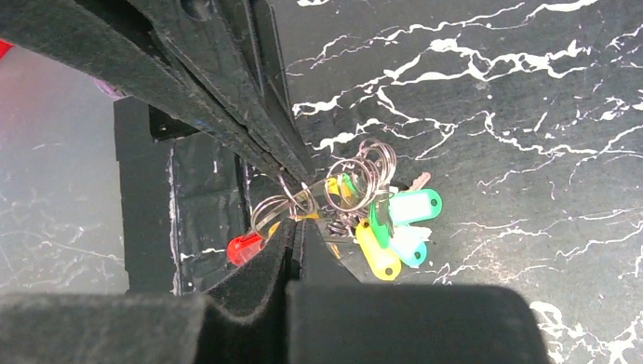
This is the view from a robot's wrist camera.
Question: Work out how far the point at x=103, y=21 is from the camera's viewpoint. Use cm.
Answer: I'd estimate 10.3 cm.

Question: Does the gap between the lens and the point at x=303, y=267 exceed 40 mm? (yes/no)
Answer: yes

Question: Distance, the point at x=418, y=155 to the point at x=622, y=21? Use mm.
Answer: Best guess: 180 mm.

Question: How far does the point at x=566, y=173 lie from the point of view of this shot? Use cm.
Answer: The point at x=566, y=173 sits about 28.9 cm away.

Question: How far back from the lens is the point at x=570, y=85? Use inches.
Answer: Looks like 11.8 in.

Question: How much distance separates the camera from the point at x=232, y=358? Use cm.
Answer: It's roughly 5.0 cm from the lens.

